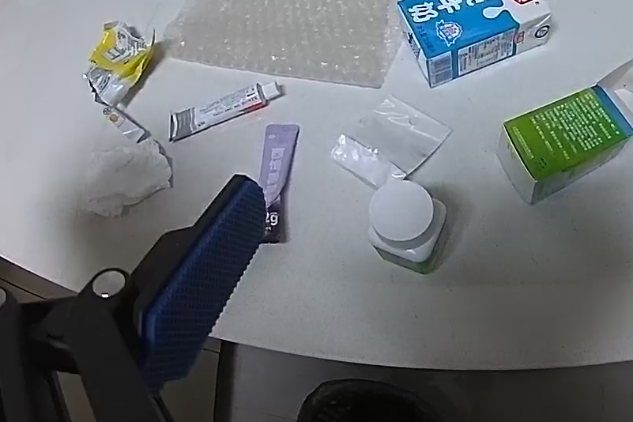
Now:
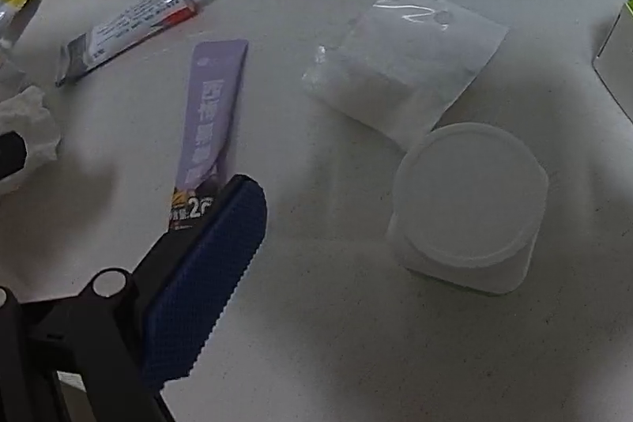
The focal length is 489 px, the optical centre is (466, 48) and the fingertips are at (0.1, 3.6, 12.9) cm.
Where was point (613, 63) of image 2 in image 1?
[505, 154]
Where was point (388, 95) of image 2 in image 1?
[378, 166]
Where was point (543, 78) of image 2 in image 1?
[469, 160]
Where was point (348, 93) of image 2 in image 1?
[356, 164]
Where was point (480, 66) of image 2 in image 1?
[430, 152]
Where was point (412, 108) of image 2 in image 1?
[390, 175]
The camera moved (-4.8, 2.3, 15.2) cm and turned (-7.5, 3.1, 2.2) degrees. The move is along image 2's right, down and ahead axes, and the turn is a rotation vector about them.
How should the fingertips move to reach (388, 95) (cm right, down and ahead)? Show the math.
In image 1: (378, 166)
Lens distortion: too large to triangulate
Depth by eye ≈ 18.8 cm
Right of the camera = (x − centre x) × depth / focal length = (388 − 466) × 18.8 / 489 = -3.0 cm
Down from the camera = (y − centre y) × depth / focal length = (95 − 48) × 18.8 / 489 = 1.8 cm
Offset = (right, down, depth) − fingertips = (-3.0, 1.8, 18.8) − (0.1, 3.6, 12.9) = (-3.1, -1.8, 5.9) cm
Is that point where the fingertips would close? no
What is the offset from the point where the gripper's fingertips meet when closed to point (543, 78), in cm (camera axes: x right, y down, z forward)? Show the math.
In image 1: (469, 160)
Lens distortion: small
With the camera's turn undone = (469, 160) rotated by (7.5, -3.1, -2.2) degrees = (446, 95)
Shift in x = 446 − 543 = -97 px
Pixels from centre = 446 − 466 = -20 px
Depth = (focal length × move right − pixels from centre × move ahead) / shift = (489 × (-4.8) − (-20) × 15.2) / (-97) = (-2347.2 − (-304)) / (-97) = -2043.2 / (-97) = 21.1 cm
Right of the camera = (x − centre x) × depth / focal length = (543 − 466) × 21.1 / 489 = 3.3 cm
Down from the camera = (y − centre y) × depth / focal length = (78 − 48) × 21.1 / 489 = 1.3 cm
Offset = (right, down, depth) − fingertips = (3.3, 1.3, 21.1) − (0.1, 3.6, 12.9) = (3.2, -2.3, 8.2) cm
Is that point where the fingertips would close? no
